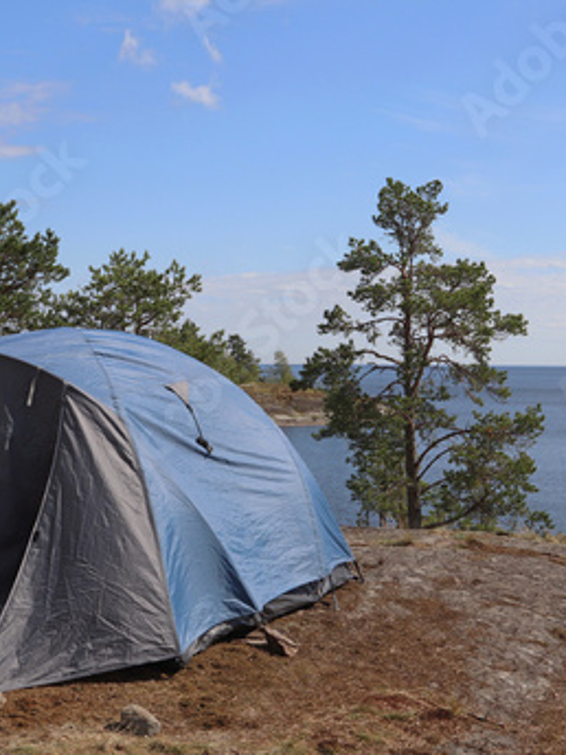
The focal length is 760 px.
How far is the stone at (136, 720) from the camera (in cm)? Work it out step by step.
Edge pixels: (110, 722), (159, 733)
Real span: about 33.2 cm
Apparent span = sqrt((159 - 110)^2 + (733 - 722)^2) = 50 px
Distance = focal length * real span / apparent span = 760 * 33.2 / 50 = 504.6 cm
